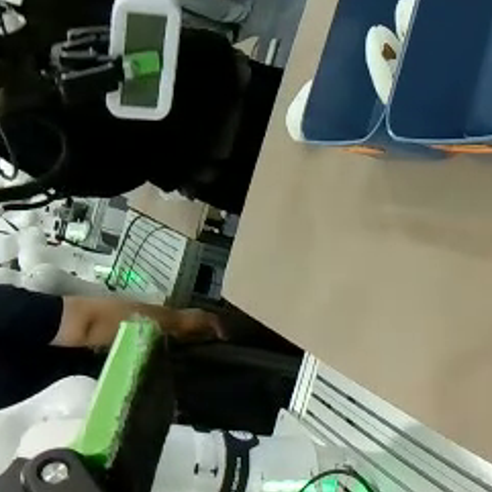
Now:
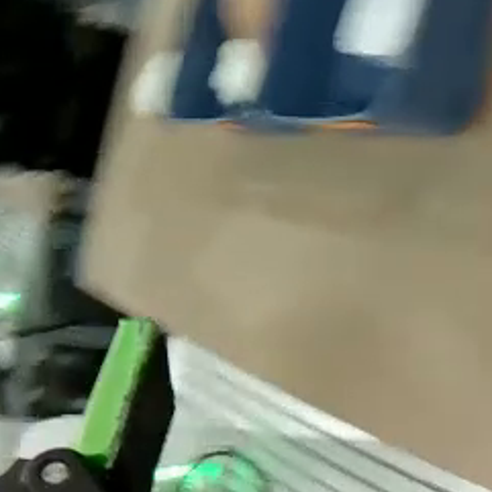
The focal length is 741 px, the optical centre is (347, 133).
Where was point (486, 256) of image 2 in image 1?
out of view
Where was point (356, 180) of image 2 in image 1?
[485, 207]
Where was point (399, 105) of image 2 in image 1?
out of view
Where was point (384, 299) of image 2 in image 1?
out of view
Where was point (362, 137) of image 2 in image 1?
out of view
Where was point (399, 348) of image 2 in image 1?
out of view
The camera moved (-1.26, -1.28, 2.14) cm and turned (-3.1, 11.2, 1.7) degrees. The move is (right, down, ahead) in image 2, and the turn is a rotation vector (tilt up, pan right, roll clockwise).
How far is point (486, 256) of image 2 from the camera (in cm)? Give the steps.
Same point in image 1: out of view, so can't triangulate
Depth ~ 52.2 cm
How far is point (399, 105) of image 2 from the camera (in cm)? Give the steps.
Same point in image 1: out of view, so can't triangulate
Depth ~ 50.8 cm
